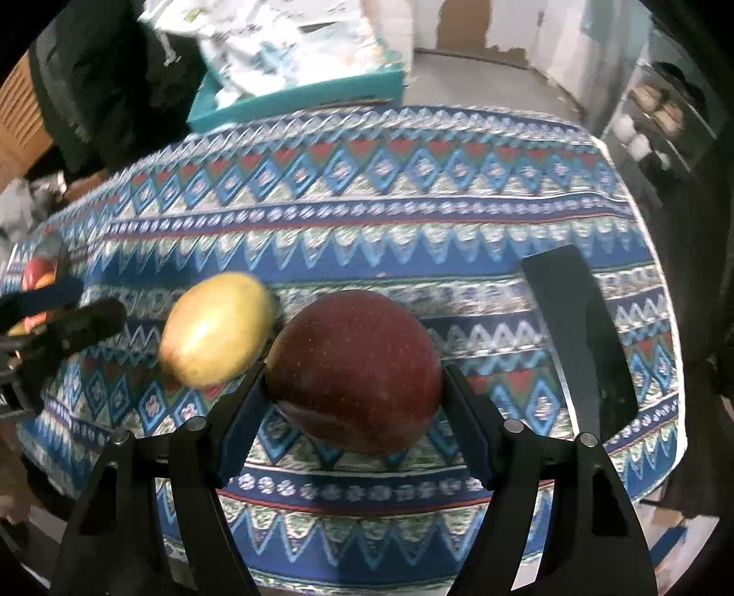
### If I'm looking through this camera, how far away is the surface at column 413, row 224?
About 8.5 in.

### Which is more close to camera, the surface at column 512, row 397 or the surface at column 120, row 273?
The surface at column 512, row 397 is in front.

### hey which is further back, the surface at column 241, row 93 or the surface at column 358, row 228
I'd go with the surface at column 241, row 93.

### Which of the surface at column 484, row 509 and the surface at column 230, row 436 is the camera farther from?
That would be the surface at column 484, row 509.

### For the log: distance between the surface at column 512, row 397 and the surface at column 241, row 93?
Roughly 22.2 in in a straight line.

